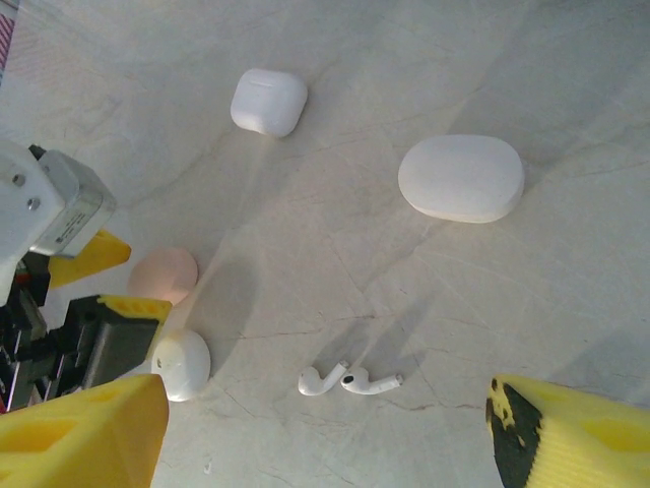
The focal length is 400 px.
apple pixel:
Not in this picture.
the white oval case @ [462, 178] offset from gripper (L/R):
Right by 7 centimeters.
